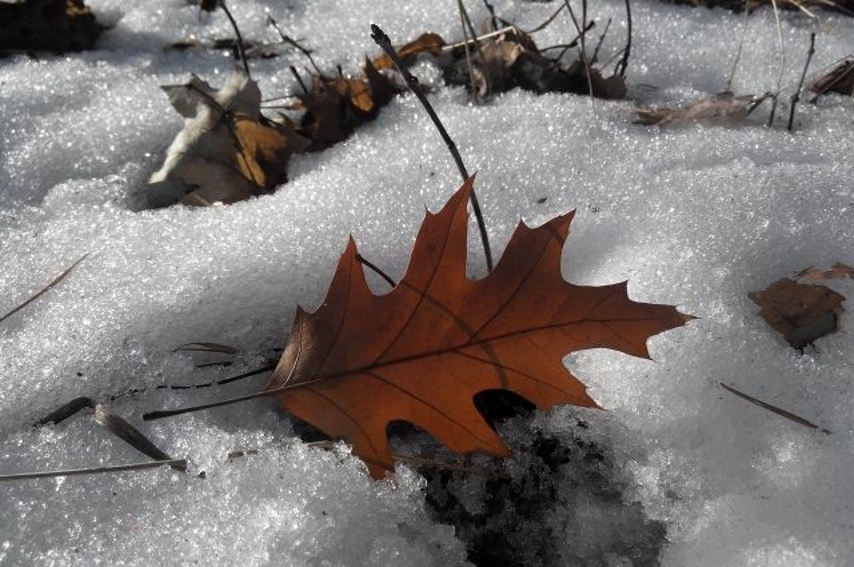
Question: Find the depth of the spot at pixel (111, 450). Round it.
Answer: 41 centimetres.

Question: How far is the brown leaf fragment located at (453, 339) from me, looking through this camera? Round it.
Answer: 40 centimetres.

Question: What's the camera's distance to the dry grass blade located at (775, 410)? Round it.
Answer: 41 centimetres.

